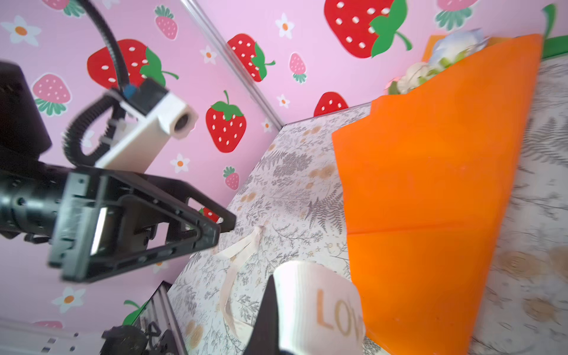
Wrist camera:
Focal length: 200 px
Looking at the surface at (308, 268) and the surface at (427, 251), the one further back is the surface at (427, 251).
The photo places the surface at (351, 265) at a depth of 9.7 inches.
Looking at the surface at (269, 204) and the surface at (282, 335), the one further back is the surface at (269, 204).
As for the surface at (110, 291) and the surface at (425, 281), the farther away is the surface at (110, 291).
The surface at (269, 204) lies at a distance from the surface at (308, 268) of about 19.5 inches.
